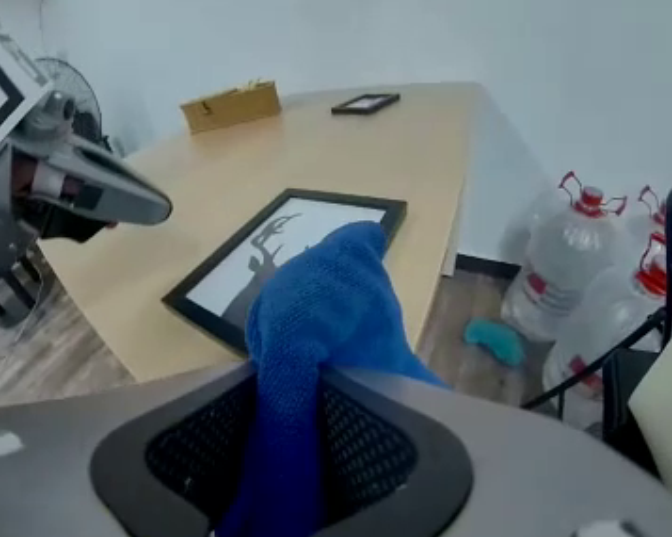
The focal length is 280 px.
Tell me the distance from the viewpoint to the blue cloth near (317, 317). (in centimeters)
10.4 cm
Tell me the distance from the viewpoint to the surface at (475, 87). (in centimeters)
67.1 cm
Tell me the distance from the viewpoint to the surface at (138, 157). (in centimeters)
72.8 cm
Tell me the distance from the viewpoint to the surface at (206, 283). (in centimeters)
23.8 cm
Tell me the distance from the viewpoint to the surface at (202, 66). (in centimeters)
105.4 cm
